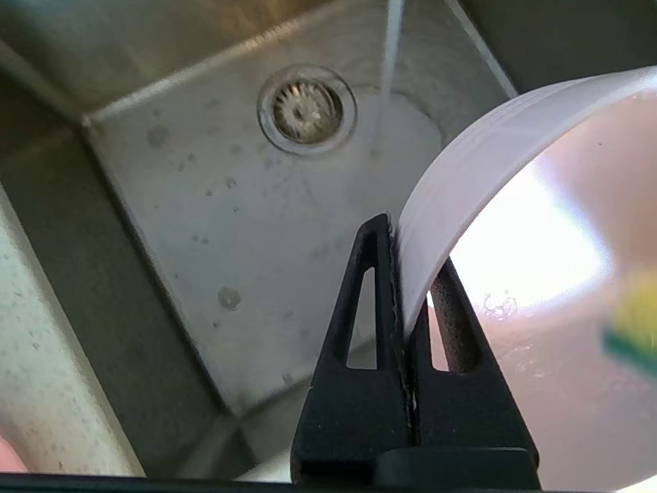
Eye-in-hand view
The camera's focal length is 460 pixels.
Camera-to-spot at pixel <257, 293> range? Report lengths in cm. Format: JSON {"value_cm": 50.8}
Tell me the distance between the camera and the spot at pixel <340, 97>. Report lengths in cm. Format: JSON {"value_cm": 55.1}
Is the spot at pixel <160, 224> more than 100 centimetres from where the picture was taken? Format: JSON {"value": false}
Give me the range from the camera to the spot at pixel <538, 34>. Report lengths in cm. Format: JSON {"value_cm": 48.5}
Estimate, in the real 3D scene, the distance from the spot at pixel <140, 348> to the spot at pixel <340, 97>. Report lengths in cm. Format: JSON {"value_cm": 35.6}
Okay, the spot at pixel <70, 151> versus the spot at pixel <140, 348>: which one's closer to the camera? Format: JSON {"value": "spot at pixel <140, 348>"}
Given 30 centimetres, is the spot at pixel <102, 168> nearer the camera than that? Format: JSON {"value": false}
